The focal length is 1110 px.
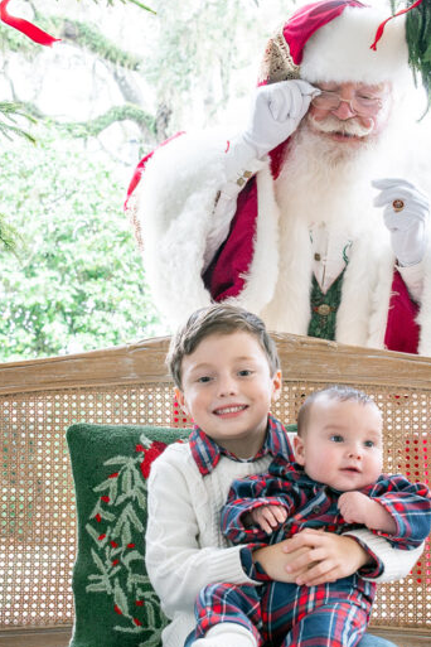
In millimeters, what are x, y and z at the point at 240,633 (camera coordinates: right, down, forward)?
(36, 457, 1634)

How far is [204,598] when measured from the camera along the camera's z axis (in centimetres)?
172

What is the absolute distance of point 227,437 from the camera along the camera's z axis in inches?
75.1

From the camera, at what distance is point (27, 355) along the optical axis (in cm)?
748

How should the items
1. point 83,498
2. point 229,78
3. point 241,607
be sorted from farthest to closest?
point 229,78 > point 83,498 > point 241,607

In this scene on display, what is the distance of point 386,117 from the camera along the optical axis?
7.92ft

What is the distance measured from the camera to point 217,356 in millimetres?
1881

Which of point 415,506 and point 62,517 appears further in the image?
point 62,517

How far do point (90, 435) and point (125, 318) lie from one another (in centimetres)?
538

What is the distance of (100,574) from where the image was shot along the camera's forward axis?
199cm

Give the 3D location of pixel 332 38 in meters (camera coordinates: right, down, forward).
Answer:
(0.24, -0.59, 2.31)

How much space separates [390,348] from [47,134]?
5.46 metres

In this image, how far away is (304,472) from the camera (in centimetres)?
189

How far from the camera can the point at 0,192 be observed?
7.24m

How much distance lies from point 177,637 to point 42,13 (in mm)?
6312

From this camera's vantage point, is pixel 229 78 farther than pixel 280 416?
Yes

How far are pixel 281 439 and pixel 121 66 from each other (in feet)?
20.2

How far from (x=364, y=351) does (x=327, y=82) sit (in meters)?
0.57

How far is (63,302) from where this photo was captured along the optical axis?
7.24 m

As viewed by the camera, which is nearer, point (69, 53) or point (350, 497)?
point (350, 497)

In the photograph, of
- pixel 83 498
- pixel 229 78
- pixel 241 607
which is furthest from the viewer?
pixel 229 78

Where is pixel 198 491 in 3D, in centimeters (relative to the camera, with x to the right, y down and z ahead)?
(-3, 29, 190)

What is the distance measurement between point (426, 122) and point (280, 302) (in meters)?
0.57
